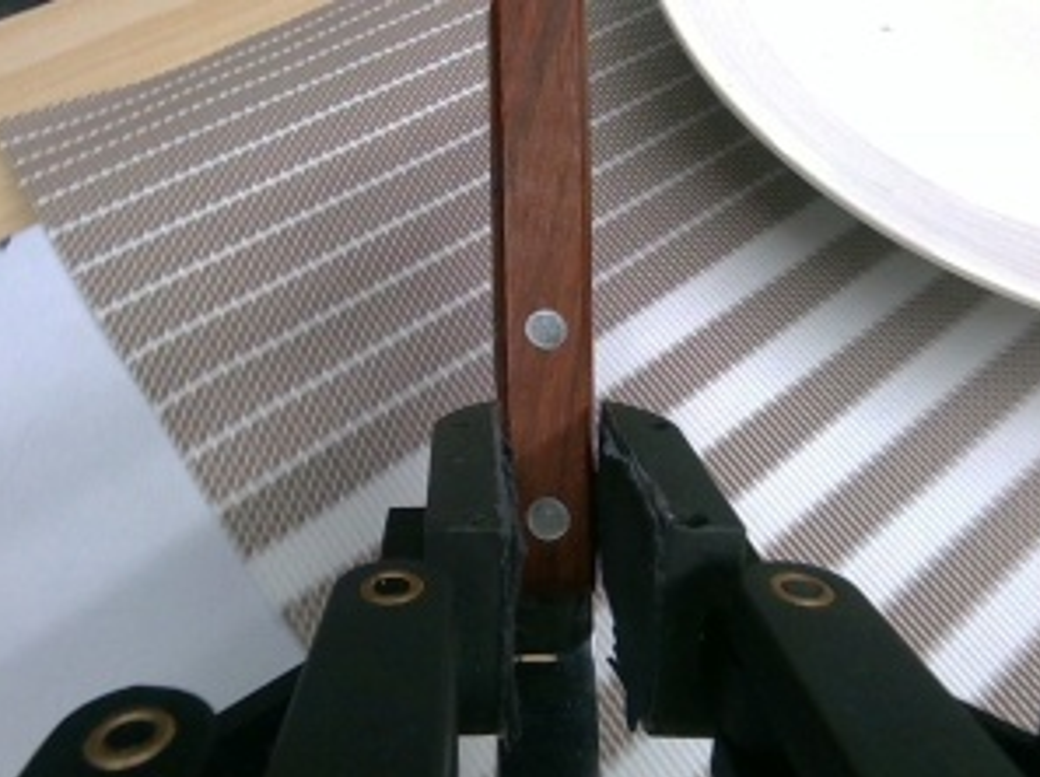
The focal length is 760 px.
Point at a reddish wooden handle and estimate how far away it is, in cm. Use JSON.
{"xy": [537, 40], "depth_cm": 9.1}
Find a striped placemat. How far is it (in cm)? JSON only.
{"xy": [964, 449], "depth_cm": 16.6}
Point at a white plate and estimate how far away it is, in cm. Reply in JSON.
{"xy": [1006, 124], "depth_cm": 20.0}
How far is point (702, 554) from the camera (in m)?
0.074
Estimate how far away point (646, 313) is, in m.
0.173
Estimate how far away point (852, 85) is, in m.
0.200
